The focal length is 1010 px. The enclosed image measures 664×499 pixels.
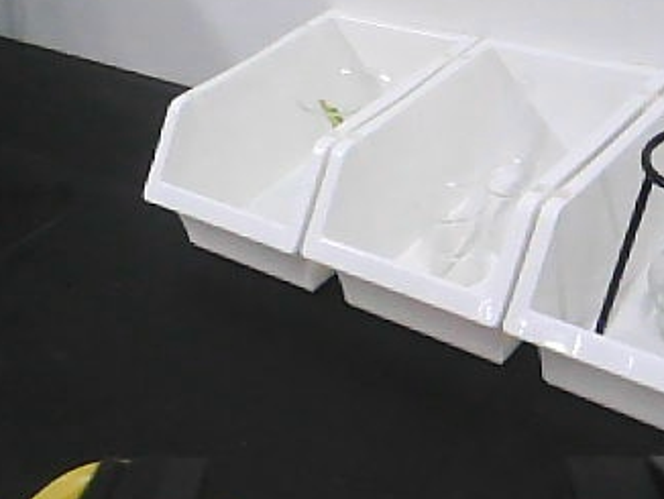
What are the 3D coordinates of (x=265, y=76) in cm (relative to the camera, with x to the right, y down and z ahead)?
(-5.2, -13.8, 80.5)

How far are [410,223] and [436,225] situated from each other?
0.027 meters

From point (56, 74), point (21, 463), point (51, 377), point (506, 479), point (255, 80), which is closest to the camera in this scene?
point (506, 479)

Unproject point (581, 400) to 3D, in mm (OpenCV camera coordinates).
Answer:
(149, 91, 598)

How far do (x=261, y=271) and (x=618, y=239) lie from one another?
0.270 metres

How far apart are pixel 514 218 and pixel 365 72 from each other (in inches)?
12.22

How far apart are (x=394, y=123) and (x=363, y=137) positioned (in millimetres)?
32

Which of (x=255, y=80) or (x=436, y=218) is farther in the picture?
(x=255, y=80)

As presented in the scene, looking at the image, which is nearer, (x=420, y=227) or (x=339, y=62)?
(x=420, y=227)

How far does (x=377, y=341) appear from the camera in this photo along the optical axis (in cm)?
67.2

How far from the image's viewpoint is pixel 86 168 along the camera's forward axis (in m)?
0.930

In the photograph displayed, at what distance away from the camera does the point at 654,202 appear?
57.0 centimetres

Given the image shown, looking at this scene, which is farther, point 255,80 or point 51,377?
point 255,80

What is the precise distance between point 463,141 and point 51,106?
49.2 cm

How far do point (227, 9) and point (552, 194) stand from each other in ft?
1.544

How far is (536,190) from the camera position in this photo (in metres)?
0.589

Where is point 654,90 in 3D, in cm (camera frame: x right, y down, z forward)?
(21.5, -10.6, 66.7)

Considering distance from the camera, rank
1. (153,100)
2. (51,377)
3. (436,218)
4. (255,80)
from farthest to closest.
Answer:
(153,100)
(255,80)
(436,218)
(51,377)

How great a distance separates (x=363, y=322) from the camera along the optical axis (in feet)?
2.263

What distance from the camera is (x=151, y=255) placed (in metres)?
0.796

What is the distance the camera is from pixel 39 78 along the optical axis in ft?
3.660

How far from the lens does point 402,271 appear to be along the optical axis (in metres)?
0.622

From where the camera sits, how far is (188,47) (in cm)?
101.6
